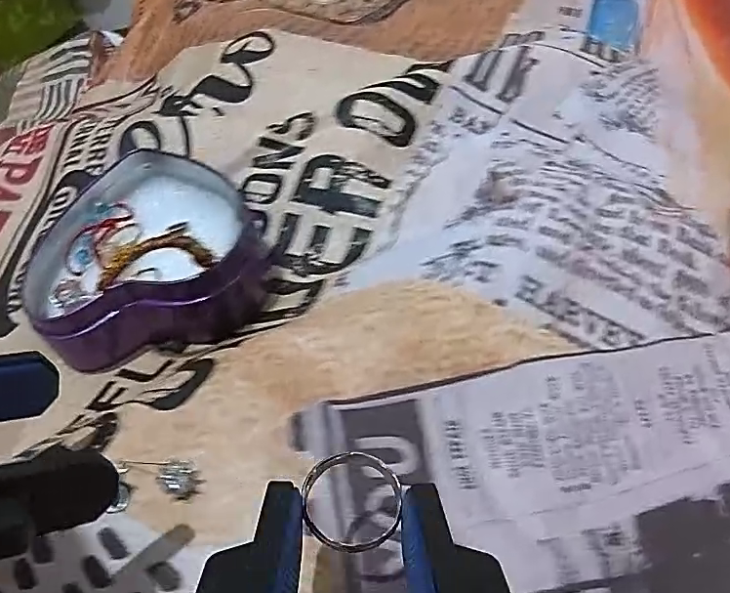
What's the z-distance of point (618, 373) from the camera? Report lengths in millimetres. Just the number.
182
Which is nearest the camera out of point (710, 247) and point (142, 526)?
point (142, 526)
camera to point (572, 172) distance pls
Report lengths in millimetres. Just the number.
249
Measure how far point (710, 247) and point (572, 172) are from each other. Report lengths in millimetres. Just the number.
68
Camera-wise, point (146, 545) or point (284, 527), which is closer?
point (284, 527)
